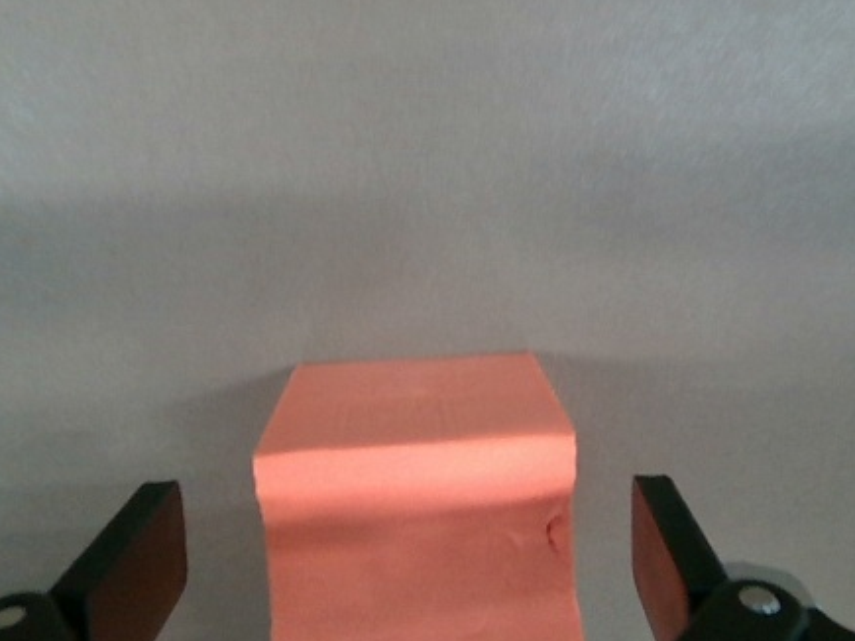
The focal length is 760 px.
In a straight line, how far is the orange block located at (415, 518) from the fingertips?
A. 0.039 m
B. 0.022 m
B
